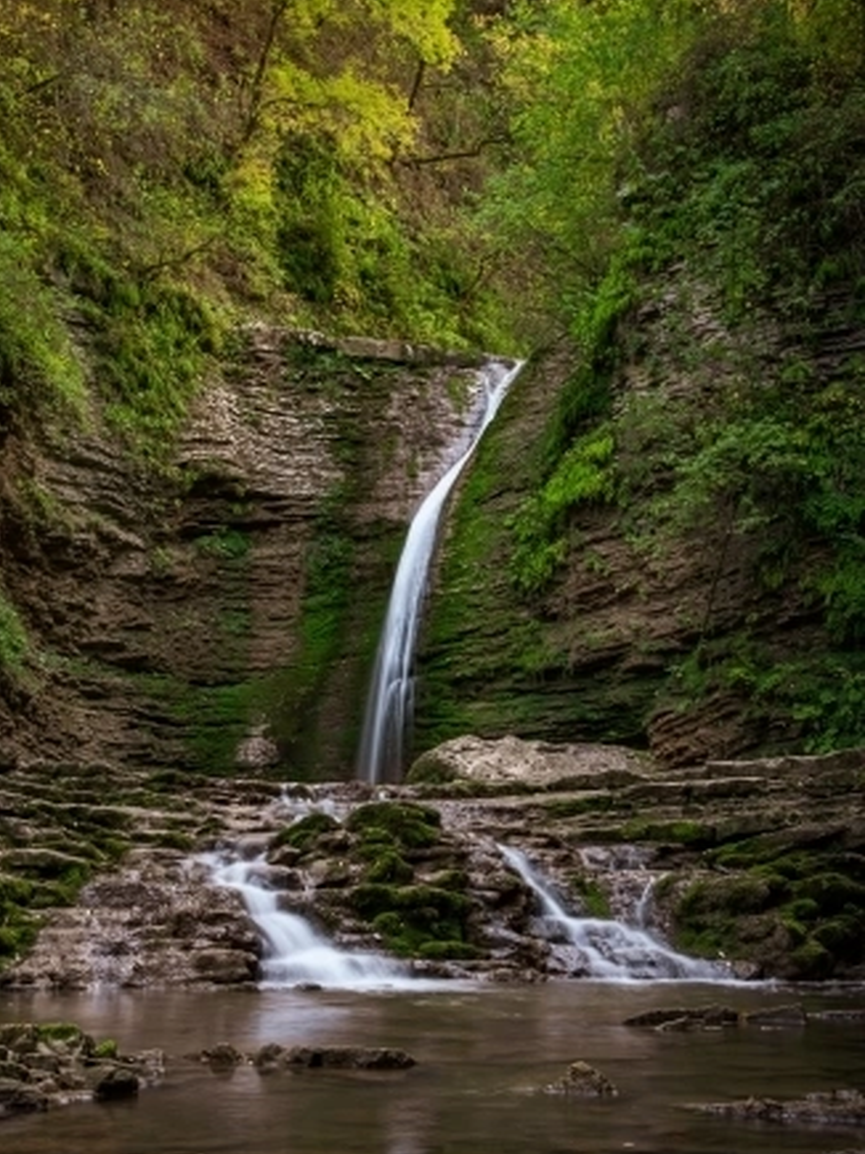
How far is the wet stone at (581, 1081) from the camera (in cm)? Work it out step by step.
Edges: (544, 1087), (617, 1090)
Actual size ~ 27.2 cm
Apparent size = sqrt((617 - 544)**2 + (1090 - 1087)**2) = 73 px
Focal length ~ 1360 px
Distance = focal length * actual size / apparent size = 1360 * 27.2 / 73 = 506.7 cm
